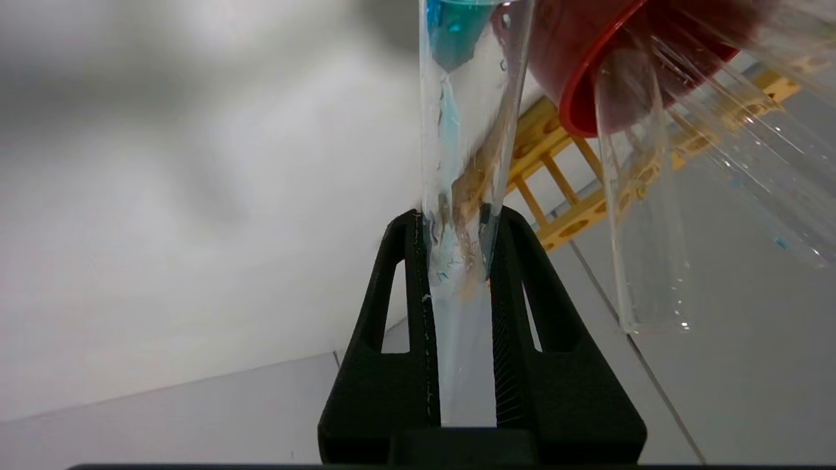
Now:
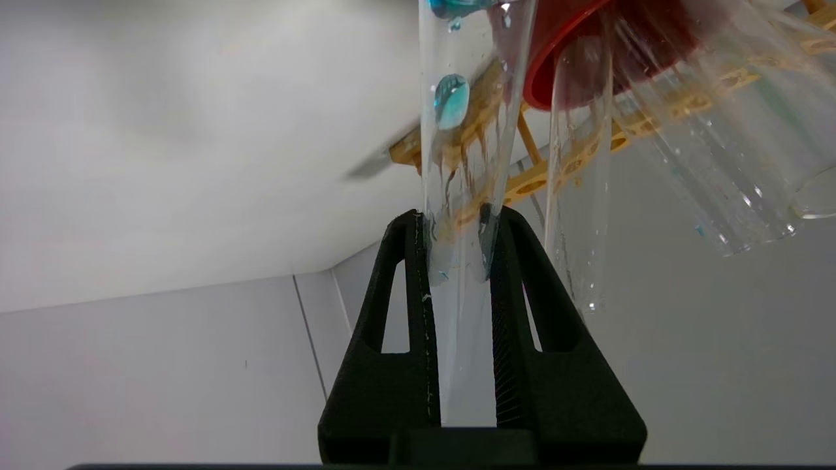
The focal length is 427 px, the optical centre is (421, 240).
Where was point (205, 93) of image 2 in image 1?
[244, 167]
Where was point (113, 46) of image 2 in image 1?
[161, 128]
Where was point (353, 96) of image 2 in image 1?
[384, 158]
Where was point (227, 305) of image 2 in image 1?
[270, 388]
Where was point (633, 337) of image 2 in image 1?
[711, 386]
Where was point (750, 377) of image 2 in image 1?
out of view
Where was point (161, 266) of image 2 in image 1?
[205, 350]
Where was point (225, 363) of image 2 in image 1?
[269, 451]
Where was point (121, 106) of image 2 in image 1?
[167, 186]
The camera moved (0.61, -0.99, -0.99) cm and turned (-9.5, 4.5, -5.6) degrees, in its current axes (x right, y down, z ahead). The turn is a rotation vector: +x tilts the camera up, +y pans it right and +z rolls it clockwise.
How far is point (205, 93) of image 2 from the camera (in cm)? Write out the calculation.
Match in image 1: (244, 167)
Lens distortion: small
Without the rotation = (244, 167) rotated by (9.5, -4.5, 5.6) degrees = (206, 67)
Parallax in y = 67 - 93 = -26 px
Pixels from centre = 67 - 240 = -173 px
Depth = (focal length × move down - pixels from centre × move ahead) / parallax = (427 × (-0.99) - (-173) × (-0.99)) / (-26) = (-422.73 - 171.27) / (-26) = -594 / (-26) = 22.8 cm
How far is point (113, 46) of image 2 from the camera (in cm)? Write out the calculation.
Match in image 1: (161, 128)
Lens distortion: small
Without the rotation = (161, 128) rotated by (9.5, -4.5, 5.6) degrees = (110, 9)
Parallax in y = 9 - 46 = -37 px
Pixels from centre = 9 - 240 = -231 px
Depth = (focal length × move down - pixels from centre × move ahead) / parallax = (427 × (-0.99) - (-231) × (-0.99)) / (-37) = (-422.73 - 228.69) / (-37) = -651.42 / (-37) = 17.6 cm
